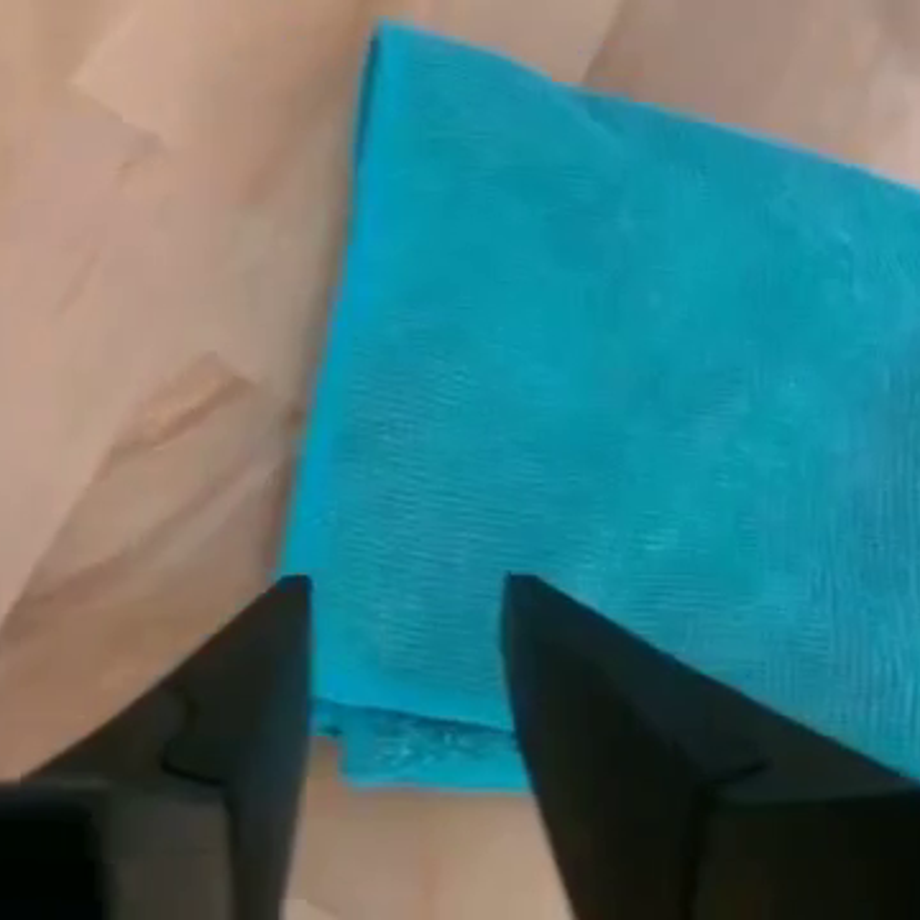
**Question:** To aim at the teal towel located at x=650, y=399, where should the TCP go, across and up or down?
**Answer:** 0.05 metres to the right, 0.01 metres up.

**Question:** What's the approach-axis offset to the teal towel located at x=650, y=399 from the fingertips?
**Answer:** About 0.07 metres.

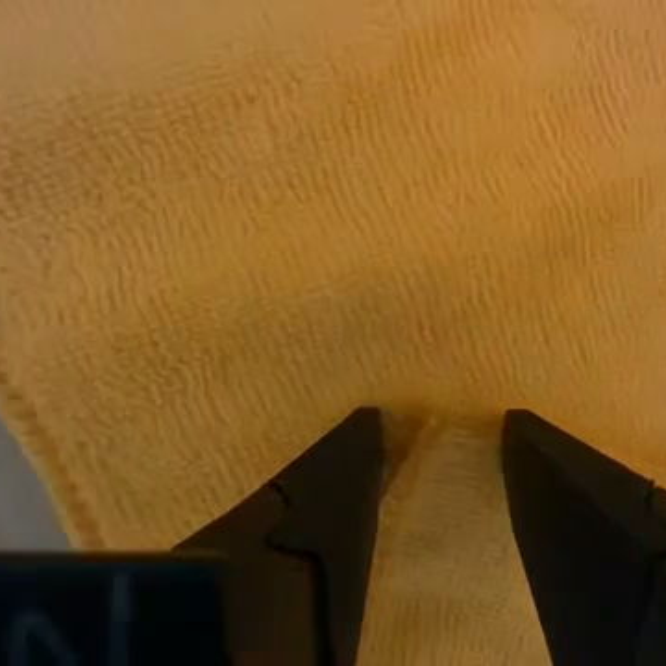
**Question:** To aim at the cloth located at x=600, y=211, where should the TCP go, across and up or down?
**Answer:** 0.03 metres to the right, 0.04 metres up.

**Question:** What's the approach-axis offset to the cloth located at x=600, y=211 from the fingertips?
**Answer:** About 0.01 metres.

